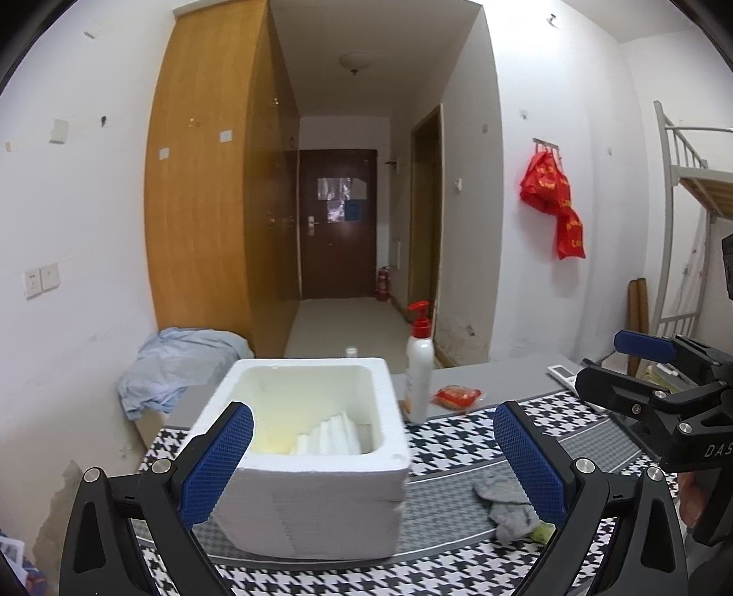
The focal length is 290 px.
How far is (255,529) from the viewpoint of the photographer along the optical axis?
18.5 centimetres

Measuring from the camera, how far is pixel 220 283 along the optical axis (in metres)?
1.327

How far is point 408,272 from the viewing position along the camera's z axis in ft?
9.843

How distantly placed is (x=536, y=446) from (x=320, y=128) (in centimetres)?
413.8

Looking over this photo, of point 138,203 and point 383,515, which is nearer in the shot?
point 383,515

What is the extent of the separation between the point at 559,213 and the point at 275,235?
194.1 cm

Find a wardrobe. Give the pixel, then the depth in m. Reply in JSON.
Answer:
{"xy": [214, 178], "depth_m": 1.190}

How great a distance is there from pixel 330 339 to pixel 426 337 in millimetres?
2302

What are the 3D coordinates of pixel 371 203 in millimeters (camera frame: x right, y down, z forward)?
(69, -1271, 3761)

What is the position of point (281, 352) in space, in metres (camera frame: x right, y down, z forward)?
(-0.673, 0.422, 2.207)

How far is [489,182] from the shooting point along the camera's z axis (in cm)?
140.2

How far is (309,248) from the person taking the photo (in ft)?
12.451

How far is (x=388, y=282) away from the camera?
12.735ft

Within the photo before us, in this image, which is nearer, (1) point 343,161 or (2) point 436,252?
(2) point 436,252

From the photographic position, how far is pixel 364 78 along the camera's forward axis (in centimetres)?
231.0

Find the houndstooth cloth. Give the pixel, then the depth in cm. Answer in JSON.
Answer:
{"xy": [456, 444], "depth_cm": 39.2}

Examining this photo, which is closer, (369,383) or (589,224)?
(369,383)

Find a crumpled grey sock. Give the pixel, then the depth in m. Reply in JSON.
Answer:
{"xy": [505, 503], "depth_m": 0.248}

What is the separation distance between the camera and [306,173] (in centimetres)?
354.7

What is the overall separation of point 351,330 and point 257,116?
2122mm

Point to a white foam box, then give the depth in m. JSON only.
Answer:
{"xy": [318, 458], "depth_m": 0.179}
